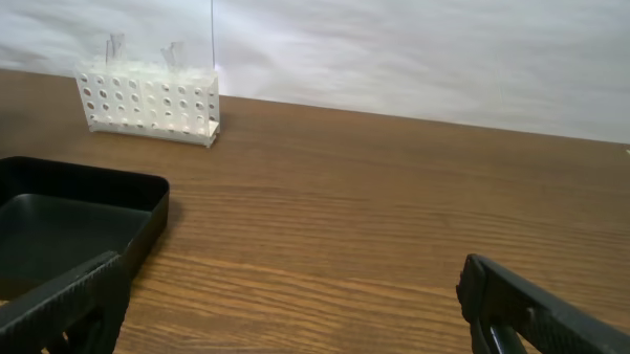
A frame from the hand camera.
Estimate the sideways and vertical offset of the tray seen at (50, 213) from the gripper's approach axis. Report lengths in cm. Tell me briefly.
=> It's 25.3 cm left and 13.2 cm down.
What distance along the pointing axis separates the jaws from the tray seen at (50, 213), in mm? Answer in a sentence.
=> The tray seen at (50, 213) lies ahead of the gripper tips, along the gripper axis, by 209 mm.
